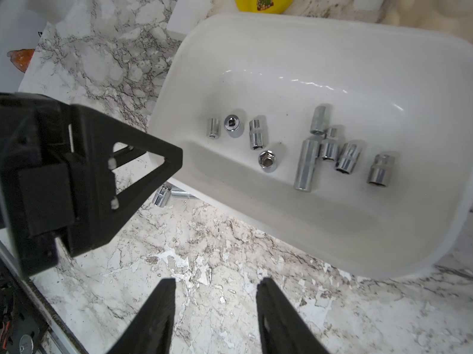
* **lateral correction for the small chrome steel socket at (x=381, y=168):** Right by 149 mm
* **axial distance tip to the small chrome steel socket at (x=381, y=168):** 100 mm
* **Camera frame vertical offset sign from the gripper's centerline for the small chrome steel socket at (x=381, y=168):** Up
